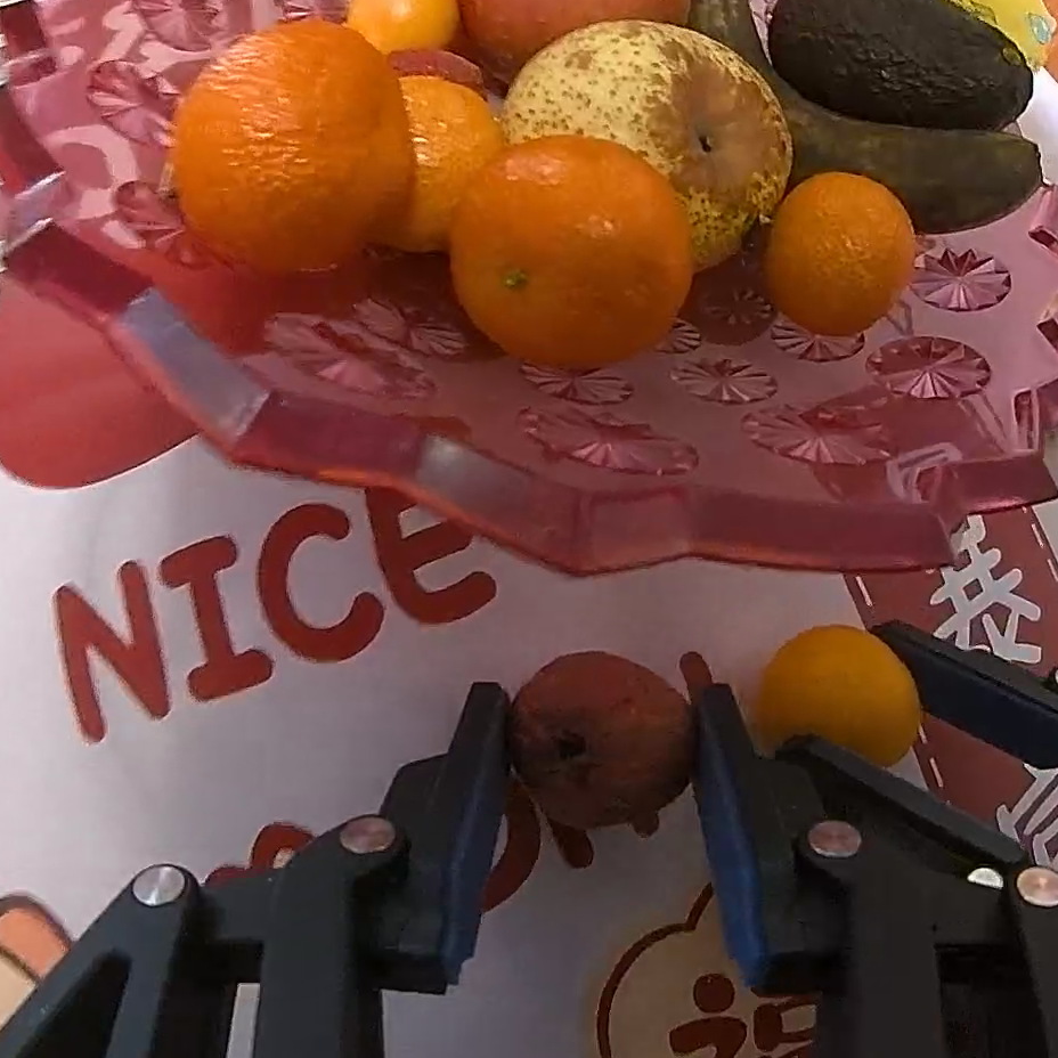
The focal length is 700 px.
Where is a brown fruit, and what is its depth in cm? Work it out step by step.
Location: (602, 735)
Endpoints: (601, 652), (601, 827)
Apparent size = 827 - 652 = 175 px
Real size ~ 2.9 cm
Distance = focal length * real size / apparent size = 700 * 2.9 / 175 = 11.6 cm
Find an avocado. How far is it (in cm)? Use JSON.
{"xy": [875, 47], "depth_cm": 14.3}
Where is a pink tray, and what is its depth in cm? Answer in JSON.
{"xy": [761, 442], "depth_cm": 11.2}
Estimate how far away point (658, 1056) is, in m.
0.120
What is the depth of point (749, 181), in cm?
14.2
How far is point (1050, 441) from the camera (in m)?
0.113
